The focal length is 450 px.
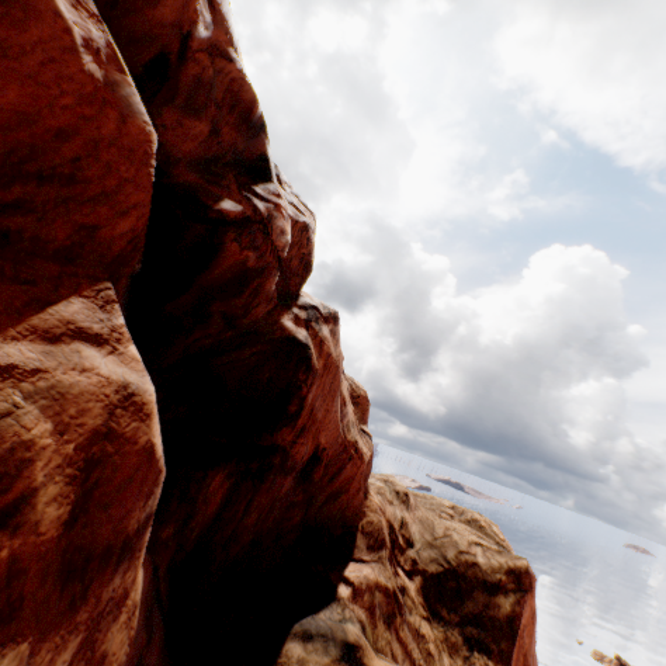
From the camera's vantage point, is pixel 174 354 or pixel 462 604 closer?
pixel 174 354

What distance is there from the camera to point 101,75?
4.23m

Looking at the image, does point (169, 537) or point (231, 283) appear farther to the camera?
point (231, 283)

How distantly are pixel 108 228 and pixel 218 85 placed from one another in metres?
3.83

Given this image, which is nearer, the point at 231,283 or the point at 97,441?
the point at 97,441

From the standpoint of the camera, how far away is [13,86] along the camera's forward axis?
3567mm

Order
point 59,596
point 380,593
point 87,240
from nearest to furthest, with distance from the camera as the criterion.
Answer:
point 59,596, point 87,240, point 380,593

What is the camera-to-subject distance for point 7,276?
150 inches

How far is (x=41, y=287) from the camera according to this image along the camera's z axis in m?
4.04

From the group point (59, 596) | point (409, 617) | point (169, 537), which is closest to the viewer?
point (59, 596)

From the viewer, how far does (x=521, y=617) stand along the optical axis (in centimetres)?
1374

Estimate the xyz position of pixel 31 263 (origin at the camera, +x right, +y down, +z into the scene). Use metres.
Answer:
(-2.69, -0.61, 4.10)

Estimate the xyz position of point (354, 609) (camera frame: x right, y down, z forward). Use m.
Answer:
(0.50, 6.17, 9.84)

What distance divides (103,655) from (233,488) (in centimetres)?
432

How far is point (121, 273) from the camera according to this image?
5.24 m

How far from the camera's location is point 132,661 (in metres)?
4.71

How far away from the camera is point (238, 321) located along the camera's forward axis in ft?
27.8

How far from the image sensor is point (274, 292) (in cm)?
886

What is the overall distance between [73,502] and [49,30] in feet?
12.2

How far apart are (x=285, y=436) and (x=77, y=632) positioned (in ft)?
19.6

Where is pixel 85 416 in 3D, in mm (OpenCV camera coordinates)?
(-2040, 697, 3738)

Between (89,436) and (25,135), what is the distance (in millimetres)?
2520

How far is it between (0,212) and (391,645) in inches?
447
